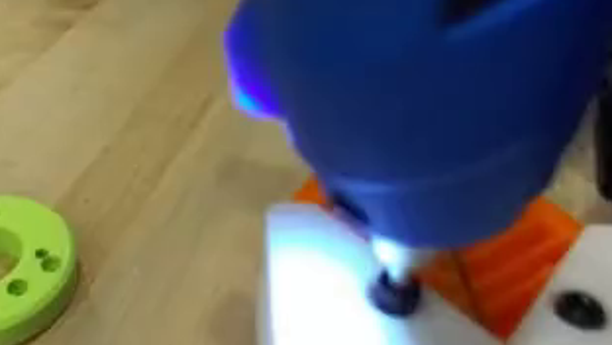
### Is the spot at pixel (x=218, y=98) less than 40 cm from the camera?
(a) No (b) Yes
(a)

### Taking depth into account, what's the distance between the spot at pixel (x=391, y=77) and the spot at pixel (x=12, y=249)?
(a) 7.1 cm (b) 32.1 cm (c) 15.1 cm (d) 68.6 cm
(b)

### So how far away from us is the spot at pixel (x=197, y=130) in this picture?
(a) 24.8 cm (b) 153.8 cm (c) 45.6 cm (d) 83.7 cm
(c)

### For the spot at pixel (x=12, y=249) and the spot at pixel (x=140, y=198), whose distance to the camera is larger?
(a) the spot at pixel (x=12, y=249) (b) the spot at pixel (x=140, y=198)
(b)

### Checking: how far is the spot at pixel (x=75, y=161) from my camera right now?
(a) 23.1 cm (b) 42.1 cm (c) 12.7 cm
(b)

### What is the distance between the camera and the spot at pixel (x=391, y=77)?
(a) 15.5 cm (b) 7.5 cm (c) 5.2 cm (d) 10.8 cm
(b)

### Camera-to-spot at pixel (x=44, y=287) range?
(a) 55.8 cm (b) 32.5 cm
(b)

